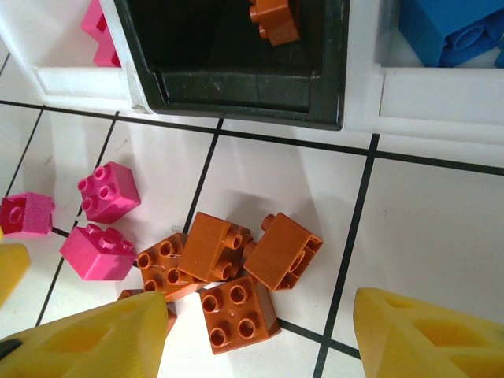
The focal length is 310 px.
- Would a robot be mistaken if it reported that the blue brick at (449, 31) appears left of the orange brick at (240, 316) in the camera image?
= yes
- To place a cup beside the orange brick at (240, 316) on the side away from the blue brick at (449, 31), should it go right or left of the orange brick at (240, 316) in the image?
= left
